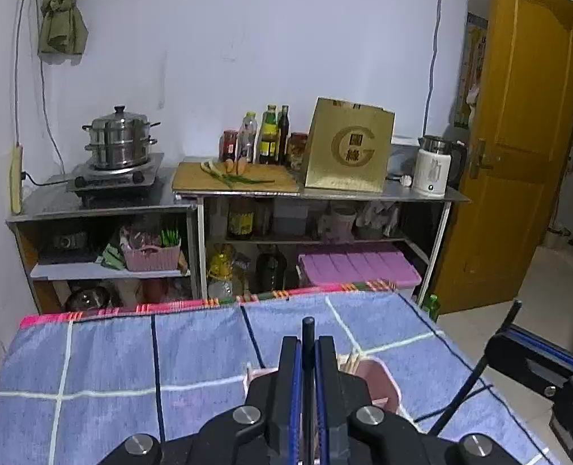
Measure the straight-line distance from the point at (193, 292) to the blue checked cloth seen at (116, 370). Use a full sentence. The vector from the point at (193, 292) to the blue checked cloth seen at (116, 370) has a length of 33.4 inches.
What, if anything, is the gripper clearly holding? Nothing clearly visible
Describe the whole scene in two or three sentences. A kitchen with pale walls has a metal counter holding a steel pot on a stove, a cutting board with greens, bottles, a cardboard box and a white kettle. In front is a table covered with a blue checked cloth, with a pink container on it and dark gripper parts in the foreground. A yellow-brown door stands open on the right.
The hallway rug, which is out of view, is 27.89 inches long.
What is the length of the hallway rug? 27.89 inches
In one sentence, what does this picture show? It shows a home kitchen seen from a robot or gripper camera, with a cloth-covered table in front of a counter full of cookware and bottles.
